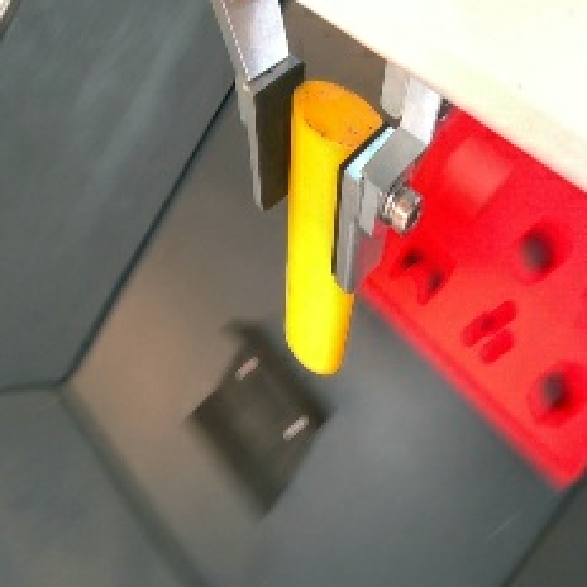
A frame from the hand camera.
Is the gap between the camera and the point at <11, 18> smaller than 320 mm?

No.

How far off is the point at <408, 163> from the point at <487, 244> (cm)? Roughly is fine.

About 29 cm.

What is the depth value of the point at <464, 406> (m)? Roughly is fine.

Maybe 0.40 m.

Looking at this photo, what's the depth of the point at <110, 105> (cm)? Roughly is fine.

The point at <110, 105> sits about 45 cm away.

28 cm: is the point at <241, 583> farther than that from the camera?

Yes.

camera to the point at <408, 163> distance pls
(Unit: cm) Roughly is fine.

About 10 cm.

